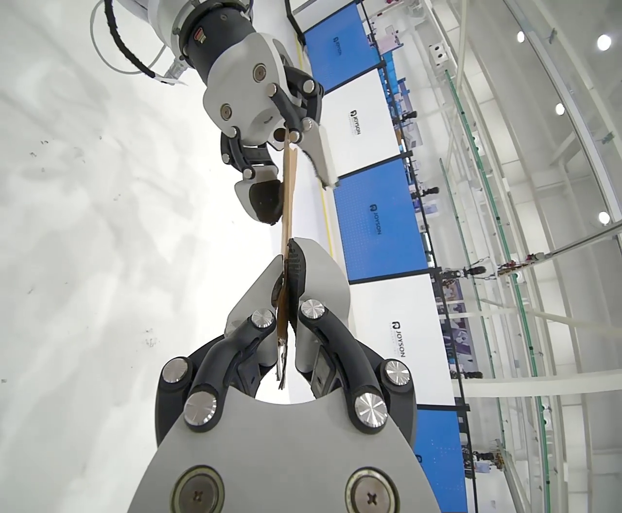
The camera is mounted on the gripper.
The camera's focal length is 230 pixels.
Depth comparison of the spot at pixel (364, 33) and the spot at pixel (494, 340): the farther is the spot at pixel (494, 340).
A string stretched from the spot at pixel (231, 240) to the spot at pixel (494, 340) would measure 19.4 ft.
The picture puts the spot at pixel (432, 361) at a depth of 8.5 ft.
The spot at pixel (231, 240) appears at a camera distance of 1.6 ft.
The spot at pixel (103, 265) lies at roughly 0.9 ft from the camera.
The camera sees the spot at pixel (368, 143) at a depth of 10.1 ft.
